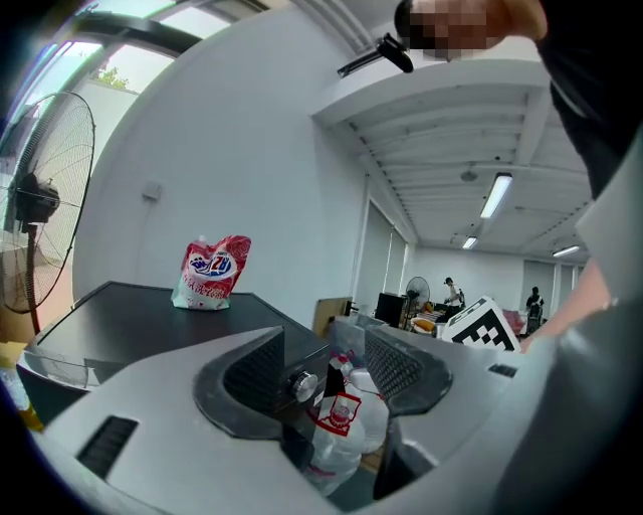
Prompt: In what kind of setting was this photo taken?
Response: The photo was taken indoors, in a large room with white walls and a white ceiling fitted with long lights.

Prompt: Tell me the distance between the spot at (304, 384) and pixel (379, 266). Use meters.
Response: Straight line: 3.05 m.

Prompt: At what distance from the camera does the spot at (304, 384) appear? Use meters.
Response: It's roughly 0.24 m from the lens.

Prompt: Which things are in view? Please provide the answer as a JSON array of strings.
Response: ["red and white bag", "black-topped table", "fans", "white plastic bag", "black and white checkered panel", "ceiling lights", "people", "gripper jaws"]

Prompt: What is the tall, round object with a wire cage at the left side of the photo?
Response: It is an electric fan.

